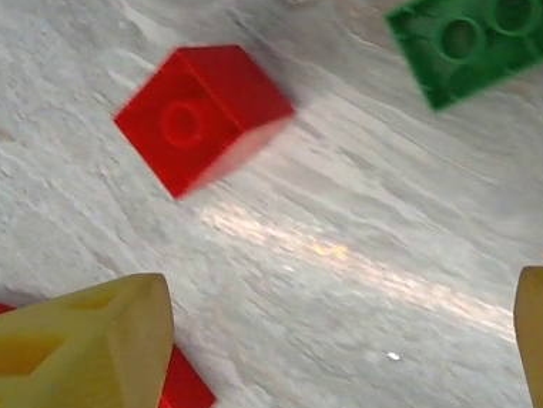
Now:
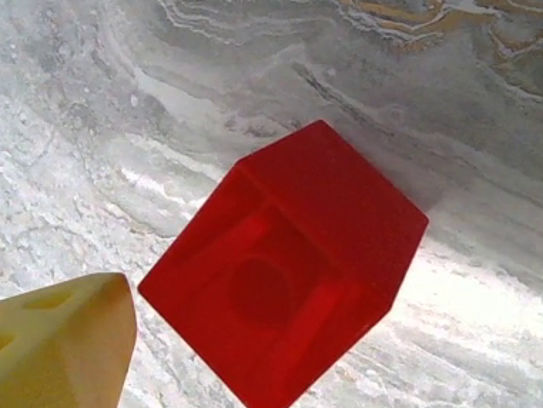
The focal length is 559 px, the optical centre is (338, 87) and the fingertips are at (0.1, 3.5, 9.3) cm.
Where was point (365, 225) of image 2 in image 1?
[247, 100]
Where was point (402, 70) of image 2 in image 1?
[291, 19]
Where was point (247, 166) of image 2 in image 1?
[181, 53]
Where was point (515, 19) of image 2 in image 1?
out of view
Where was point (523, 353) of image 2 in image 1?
[348, 204]
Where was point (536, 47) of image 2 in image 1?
[370, 12]
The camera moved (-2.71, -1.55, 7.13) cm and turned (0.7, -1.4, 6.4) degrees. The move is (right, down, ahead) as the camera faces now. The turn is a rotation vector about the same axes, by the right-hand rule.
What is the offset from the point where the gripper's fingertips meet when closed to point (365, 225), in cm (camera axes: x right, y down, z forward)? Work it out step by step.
In image 1: (247, 100)
Lens distortion: small
With the camera's turn undone = (247, 100) rotated by (-0.7, 1.4, -6.4) degrees = (263, 116)
Disparity in y = 116 − 225 = -109 px
Pixels from centre = 116 − 87 = 29 px
Depth = (focal length × move down − pixels from centre × move ahead) / disparity = (559 × (-1.55) − 29 × 7.13) / (-109) = (-866.45 − 206.77) / (-109) = -1073.22 / (-109) = 9.8 cm
Right of the camera = (x − centre x) × depth / focal length = (365 − 338) × 9.8 / 559 = 0.5 cm
Down from the camera = (y − centre y) × depth / focal length = (225 − 87) × 9.8 / 559 = 2.4 cm
From the fingertips = (right, down, depth) − fingertips = (0.5, 2.4, 9.8) − (0.1, 3.5, 9.3) = (0.4, -1.1, 0.5) cm
If I closed now, would that point be between the fingertips? maybe
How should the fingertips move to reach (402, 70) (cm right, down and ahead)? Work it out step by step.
In image 1: (291, 19)
Lens distortion: small
With the camera's turn undone = (291, 19) rotated by (-0.7, 1.4, -6.4) degrees = (298, 31)
Disparity in x = 298 − 402 = -104 px
Pixels from centre = 298 − 338 = -40 px
Depth = (focal length × move right − pixels from centre × move ahead) / disparity = (559 × (-2.71) − (-40) × 7.13) / (-104) = (-1514.89 − (-285.2)) / (-104) = -1229.69 / (-104) = 11.8 cm
Right of the camera = (x − centre x) × depth / focal length = (402 − 338) × 11.8 / 559 = 1.4 cm
Down from the camera = (y − centre y) × depth / focal length = (70 − 87) × 11.8 / 559 = -0.4 cm
From the fingertips = (right, down, depth) − fingertips = (1.4, -0.4, 11.8) − (0.1, 3.5, 9.3) = (1.3, -3.9, 2.5) cm
If I closed now, would that point be between the fingertips? no
